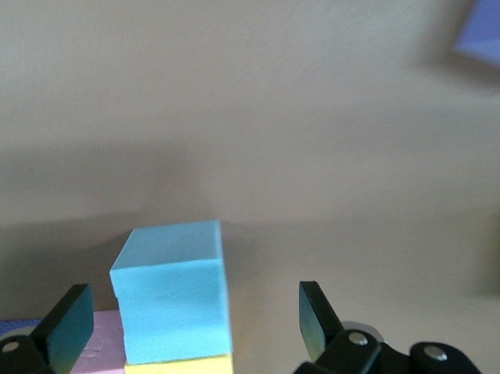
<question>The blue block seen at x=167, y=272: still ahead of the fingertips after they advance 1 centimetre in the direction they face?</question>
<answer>yes</answer>
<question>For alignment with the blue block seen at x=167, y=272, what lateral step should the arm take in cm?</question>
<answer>Something like 1.6 centimetres left.</answer>
